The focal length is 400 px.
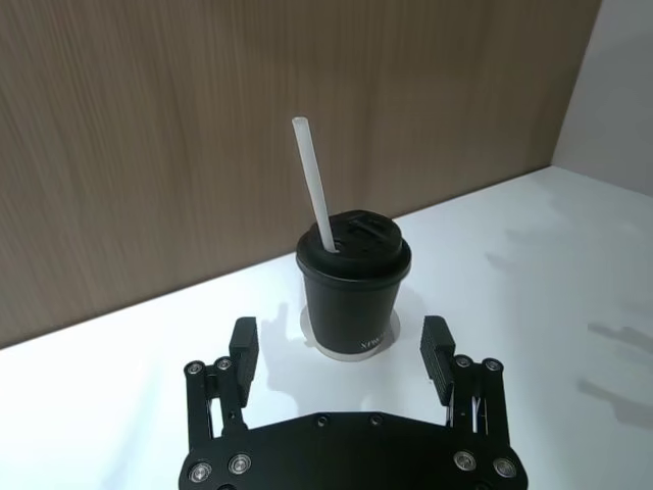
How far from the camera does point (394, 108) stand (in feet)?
1.53

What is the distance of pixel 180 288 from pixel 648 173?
72.9 centimetres

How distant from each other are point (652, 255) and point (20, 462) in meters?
0.71

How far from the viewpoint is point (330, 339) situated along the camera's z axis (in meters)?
0.34

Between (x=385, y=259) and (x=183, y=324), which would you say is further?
(x=183, y=324)

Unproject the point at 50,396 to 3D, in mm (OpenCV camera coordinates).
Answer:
(-221, 120, 320)

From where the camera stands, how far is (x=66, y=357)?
35.5 cm

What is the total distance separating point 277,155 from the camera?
40.8cm

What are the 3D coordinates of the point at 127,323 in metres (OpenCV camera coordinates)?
(-0.196, 0.075, 0.394)

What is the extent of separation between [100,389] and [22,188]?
16.9cm

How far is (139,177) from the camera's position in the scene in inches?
13.47

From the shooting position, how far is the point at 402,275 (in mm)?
295

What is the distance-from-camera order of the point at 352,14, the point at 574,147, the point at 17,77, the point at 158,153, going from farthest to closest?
the point at 574,147 → the point at 352,14 → the point at 158,153 → the point at 17,77

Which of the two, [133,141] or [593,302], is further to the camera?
[593,302]

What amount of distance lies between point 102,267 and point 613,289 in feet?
1.77

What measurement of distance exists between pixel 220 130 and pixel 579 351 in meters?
0.39

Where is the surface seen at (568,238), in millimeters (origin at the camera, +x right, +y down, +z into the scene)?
(344, -12, 563)

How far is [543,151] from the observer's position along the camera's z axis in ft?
2.30

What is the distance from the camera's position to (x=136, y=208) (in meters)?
0.35

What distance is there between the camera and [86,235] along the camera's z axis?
1.112 ft

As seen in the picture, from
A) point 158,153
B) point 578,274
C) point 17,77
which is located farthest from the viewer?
point 578,274

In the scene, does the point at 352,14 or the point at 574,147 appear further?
the point at 574,147

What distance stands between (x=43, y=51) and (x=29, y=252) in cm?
15.4
